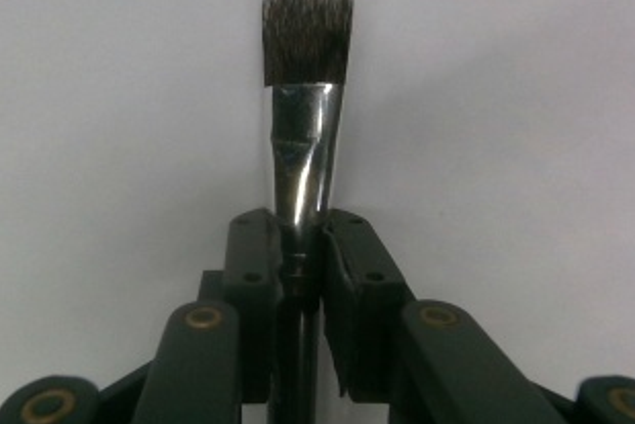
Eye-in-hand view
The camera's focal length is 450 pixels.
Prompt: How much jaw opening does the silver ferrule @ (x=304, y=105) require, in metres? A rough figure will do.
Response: 0.01 metres or so.

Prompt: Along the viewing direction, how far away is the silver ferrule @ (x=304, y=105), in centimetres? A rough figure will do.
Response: It's 8 centimetres away.

